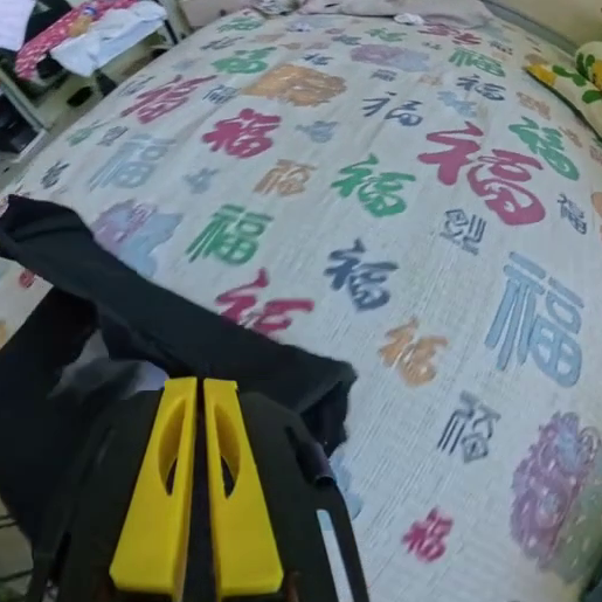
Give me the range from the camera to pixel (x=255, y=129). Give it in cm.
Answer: About 54.2cm.
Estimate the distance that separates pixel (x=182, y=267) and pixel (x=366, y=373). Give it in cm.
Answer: About 25.9cm.
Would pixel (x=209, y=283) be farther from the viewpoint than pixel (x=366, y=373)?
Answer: Yes.
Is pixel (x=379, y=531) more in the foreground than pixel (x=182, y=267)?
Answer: Yes.
